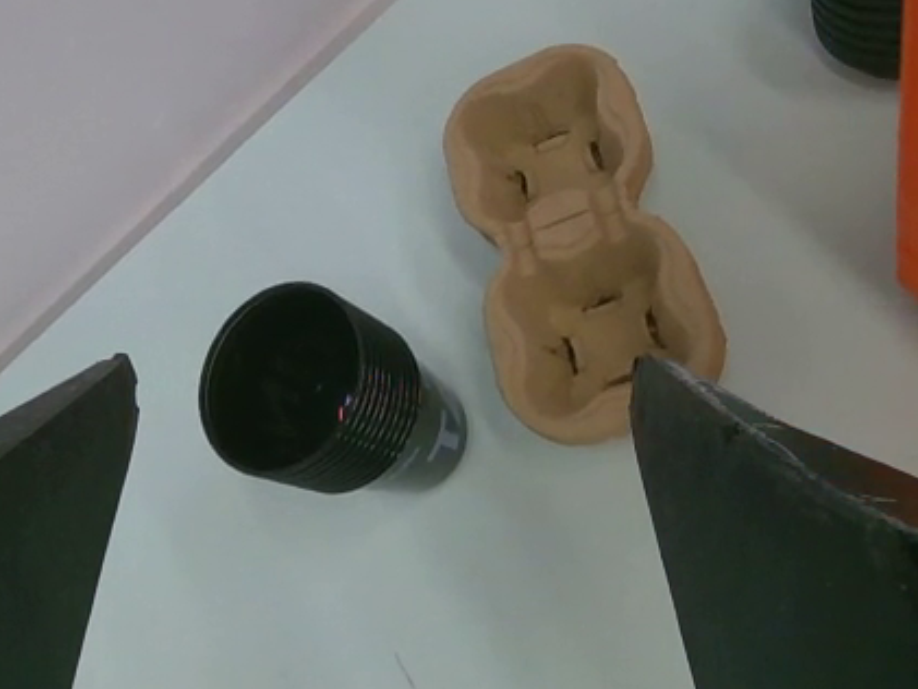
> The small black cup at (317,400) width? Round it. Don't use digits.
eight centimetres
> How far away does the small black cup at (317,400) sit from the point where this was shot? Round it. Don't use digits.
forty-five centimetres
